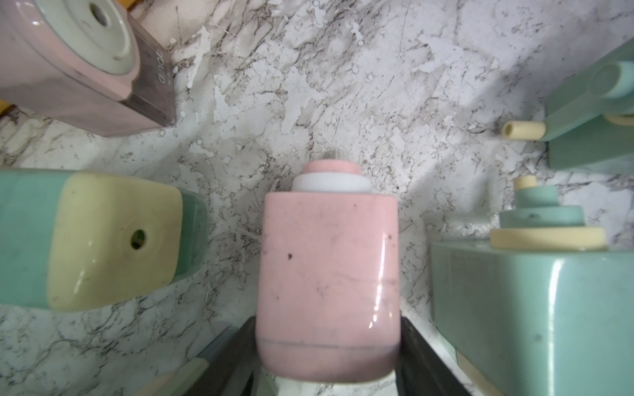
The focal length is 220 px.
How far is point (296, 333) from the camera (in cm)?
7.3
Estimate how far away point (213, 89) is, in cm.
16.7
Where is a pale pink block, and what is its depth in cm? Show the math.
Position in the image: (329, 312)
Opposite edges: (259, 285), (399, 289)
Apparent size = √((399 - 259)² + (289 - 285)²) = 140 px
Physical size ≈ 5.0 cm
Distance = focal length × physical size / apparent size = 220 × 5.0 / 140 = 7.9 cm
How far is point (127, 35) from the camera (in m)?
0.125
